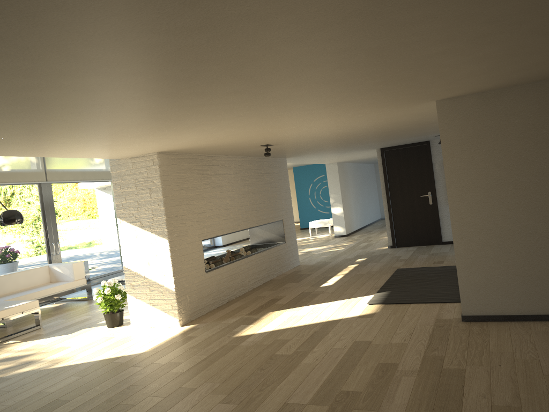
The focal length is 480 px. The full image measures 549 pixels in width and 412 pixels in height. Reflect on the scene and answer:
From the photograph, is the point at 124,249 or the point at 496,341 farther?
the point at 124,249

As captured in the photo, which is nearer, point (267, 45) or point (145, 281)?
point (267, 45)

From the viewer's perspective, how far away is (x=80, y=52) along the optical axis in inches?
72.1

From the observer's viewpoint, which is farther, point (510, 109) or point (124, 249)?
point (124, 249)

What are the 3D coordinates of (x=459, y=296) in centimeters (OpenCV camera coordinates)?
(194, 101, 499)

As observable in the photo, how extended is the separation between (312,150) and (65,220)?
494cm

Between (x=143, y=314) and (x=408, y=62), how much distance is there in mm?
4155

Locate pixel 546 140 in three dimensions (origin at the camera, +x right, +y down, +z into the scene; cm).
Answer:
(219, -48, 383)

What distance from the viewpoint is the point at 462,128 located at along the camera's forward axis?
4.08 meters

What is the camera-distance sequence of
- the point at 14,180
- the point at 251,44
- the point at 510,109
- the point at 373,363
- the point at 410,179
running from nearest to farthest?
the point at 251,44 < the point at 373,363 < the point at 510,109 < the point at 14,180 < the point at 410,179

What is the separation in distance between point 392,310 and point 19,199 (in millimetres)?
6643

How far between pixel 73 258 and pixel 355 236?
6.72 metres

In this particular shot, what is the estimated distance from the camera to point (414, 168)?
8996mm

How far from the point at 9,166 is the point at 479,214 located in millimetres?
7417

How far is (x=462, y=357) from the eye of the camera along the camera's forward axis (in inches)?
133

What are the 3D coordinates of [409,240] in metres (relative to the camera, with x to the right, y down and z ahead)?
(2.60, 0.77, 9.11)

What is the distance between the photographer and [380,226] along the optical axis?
1415 cm

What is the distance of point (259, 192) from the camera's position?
24.5 feet

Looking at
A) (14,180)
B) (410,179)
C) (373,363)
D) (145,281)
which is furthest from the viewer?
(410,179)

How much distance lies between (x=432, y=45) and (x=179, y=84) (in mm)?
1303

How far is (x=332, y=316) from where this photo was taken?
491 cm

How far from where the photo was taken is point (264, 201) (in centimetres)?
759

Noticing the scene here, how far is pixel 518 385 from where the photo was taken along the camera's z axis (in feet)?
9.30
